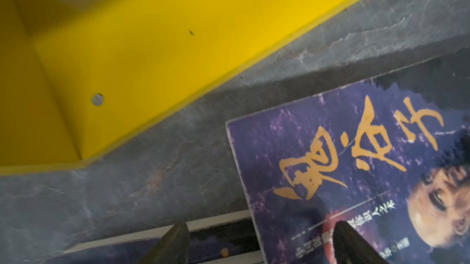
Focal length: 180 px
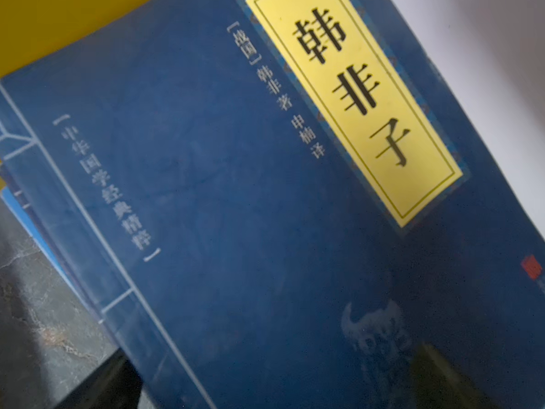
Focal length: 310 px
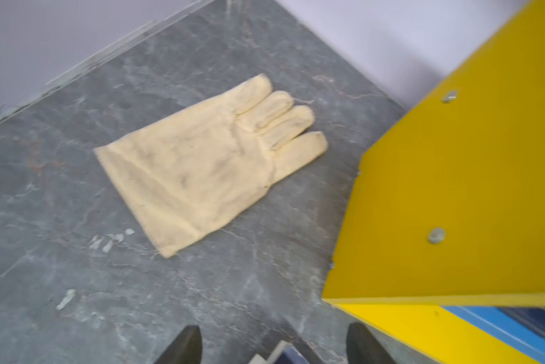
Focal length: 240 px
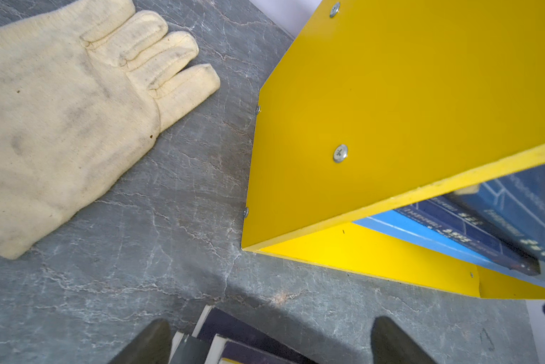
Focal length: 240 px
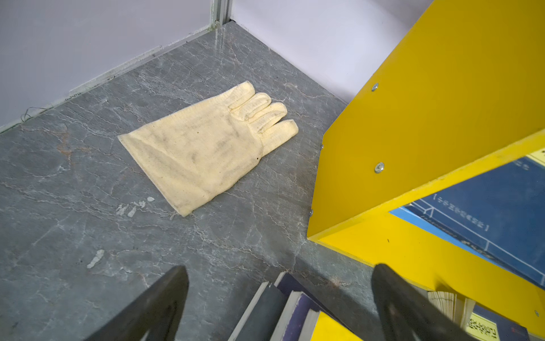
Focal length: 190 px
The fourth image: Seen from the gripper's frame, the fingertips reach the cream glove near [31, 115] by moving 177 millimetres left, 58 millimetres up and 130 millimetres forward.
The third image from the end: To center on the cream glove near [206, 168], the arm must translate left.
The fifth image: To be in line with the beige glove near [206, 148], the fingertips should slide 97 millimetres left.
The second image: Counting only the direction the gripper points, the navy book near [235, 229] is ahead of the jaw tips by 16 millimetres.
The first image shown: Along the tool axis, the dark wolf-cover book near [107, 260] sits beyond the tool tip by 17 millimetres.
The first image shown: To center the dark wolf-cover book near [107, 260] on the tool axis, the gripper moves 106 millimetres left and 47 millimetres down.
